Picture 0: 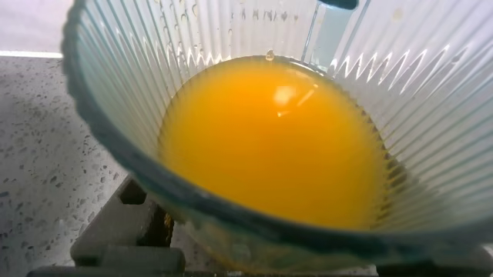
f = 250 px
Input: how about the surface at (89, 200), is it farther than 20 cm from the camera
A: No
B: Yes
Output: A
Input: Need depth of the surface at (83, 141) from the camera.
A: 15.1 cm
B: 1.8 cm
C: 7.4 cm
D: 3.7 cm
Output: A
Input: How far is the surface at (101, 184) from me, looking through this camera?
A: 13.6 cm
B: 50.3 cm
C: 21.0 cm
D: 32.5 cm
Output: A
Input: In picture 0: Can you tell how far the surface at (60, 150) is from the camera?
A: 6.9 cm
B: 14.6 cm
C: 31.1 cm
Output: B
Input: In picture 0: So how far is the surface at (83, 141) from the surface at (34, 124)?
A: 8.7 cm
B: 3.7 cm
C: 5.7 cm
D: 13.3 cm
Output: B
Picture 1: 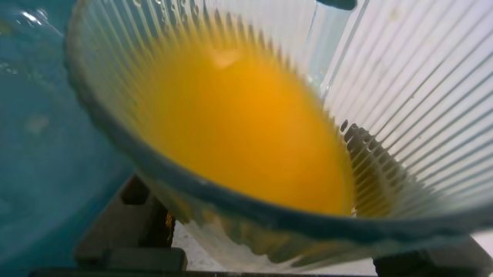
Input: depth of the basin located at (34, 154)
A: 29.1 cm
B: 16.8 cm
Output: B
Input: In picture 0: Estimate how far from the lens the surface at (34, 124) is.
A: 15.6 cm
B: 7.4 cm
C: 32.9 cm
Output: A
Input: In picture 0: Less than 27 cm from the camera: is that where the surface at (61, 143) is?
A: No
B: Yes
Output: B
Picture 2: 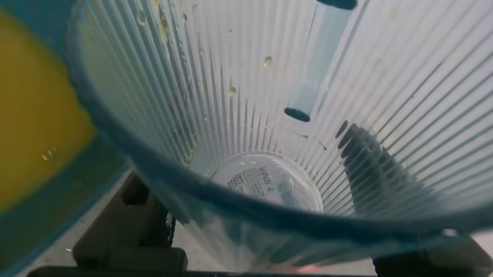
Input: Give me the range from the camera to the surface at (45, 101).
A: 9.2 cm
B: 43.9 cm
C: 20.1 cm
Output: C
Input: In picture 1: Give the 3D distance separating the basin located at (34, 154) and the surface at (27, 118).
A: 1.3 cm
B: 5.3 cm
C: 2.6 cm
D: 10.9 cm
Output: C
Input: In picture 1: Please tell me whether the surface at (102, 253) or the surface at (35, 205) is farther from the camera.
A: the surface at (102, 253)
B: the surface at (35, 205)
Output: B
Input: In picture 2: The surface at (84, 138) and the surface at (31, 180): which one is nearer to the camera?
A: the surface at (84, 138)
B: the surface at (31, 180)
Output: B
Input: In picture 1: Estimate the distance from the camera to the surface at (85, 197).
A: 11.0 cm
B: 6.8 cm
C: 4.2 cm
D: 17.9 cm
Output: D
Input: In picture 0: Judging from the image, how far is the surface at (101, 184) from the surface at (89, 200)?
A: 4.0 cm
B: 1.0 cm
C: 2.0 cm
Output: B
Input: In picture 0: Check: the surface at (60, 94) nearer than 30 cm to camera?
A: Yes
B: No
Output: A
